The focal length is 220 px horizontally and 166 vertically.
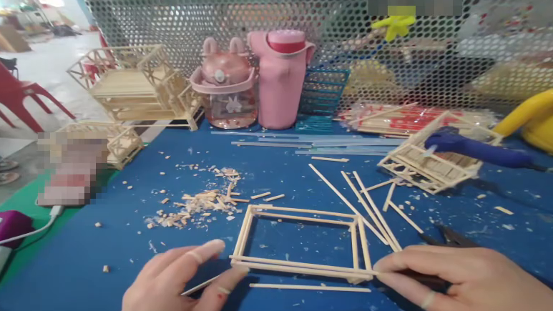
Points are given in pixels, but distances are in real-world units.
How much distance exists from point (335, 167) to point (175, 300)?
32.9 centimetres

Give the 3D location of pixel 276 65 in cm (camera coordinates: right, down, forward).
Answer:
(-0.4, -18.0, 39.5)

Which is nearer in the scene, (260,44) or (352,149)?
(260,44)

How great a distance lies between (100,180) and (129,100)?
0.254 metres

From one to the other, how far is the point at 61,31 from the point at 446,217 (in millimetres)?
7103

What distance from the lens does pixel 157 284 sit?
0.435 feet

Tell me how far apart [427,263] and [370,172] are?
23.0 cm

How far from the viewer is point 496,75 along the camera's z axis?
1.968ft

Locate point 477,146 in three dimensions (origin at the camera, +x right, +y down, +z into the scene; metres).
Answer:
(0.254, -0.009, 0.329)

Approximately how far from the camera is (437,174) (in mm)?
340

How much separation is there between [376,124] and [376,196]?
0.729ft

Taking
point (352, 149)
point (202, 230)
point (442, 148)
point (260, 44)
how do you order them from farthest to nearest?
1. point (352, 149)
2. point (260, 44)
3. point (442, 148)
4. point (202, 230)

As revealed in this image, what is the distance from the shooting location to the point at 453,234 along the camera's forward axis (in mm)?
285

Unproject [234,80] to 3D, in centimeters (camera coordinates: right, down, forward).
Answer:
(-7.6, -16.6, 42.1)

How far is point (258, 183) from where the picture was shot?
0.346 metres

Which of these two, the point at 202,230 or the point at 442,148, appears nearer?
the point at 202,230

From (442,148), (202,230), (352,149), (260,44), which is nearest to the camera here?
(202,230)

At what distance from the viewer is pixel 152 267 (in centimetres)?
15.5

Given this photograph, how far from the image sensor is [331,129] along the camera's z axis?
19.84 inches

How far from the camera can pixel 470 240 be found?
0.915ft

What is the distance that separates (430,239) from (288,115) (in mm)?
357

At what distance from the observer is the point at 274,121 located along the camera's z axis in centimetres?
48.2
